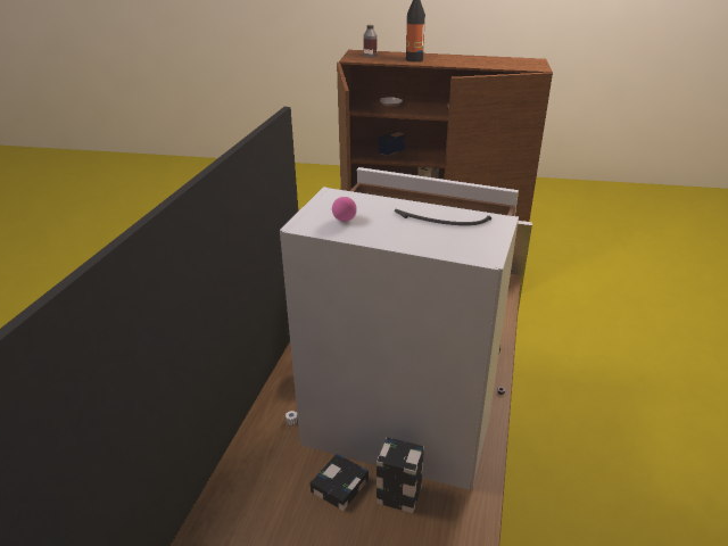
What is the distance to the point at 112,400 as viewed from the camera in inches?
44.37

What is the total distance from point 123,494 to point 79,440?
0.212m

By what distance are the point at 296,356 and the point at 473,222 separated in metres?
0.423

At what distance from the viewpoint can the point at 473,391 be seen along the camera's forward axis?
1041 millimetres

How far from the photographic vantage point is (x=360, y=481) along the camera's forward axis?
1.169 meters

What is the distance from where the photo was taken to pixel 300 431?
49.58 inches

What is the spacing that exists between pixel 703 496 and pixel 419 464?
1434 millimetres

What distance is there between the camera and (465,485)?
1.172m

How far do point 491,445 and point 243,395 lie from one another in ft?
2.502

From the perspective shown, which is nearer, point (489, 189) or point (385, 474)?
point (385, 474)

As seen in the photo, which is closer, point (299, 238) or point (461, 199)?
point (299, 238)

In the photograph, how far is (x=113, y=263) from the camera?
107.6 cm

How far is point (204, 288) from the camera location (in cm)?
140.9

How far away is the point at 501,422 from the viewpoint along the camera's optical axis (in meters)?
1.325

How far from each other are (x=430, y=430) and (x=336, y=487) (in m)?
0.215

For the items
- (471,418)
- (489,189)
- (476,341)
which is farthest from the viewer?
(489,189)

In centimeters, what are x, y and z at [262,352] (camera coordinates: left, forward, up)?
(30.4, 181.1, -23.7)

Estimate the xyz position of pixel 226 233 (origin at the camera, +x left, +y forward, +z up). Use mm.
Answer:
(334, 1483, 96)

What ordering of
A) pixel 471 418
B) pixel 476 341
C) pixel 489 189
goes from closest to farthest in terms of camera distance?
pixel 476 341
pixel 471 418
pixel 489 189

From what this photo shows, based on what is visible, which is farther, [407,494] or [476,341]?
[407,494]

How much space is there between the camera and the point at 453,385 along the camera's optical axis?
104.9 cm

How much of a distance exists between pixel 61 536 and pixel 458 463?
2.315 ft

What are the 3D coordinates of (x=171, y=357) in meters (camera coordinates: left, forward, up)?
(0.412, 1.308, -0.182)
